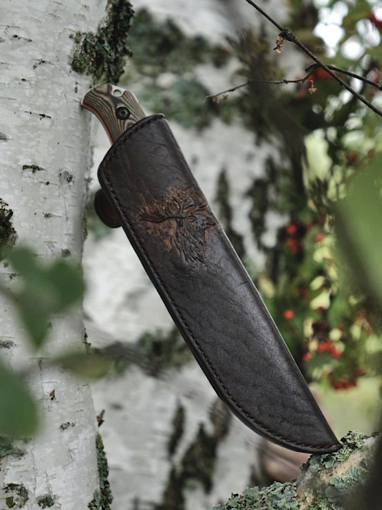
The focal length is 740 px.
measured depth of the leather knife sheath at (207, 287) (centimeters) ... 46
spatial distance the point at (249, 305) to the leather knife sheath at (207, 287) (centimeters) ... 3
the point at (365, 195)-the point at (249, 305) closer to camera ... point at (365, 195)
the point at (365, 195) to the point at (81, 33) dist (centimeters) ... 28
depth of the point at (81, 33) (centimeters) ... 44
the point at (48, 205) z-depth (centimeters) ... 43
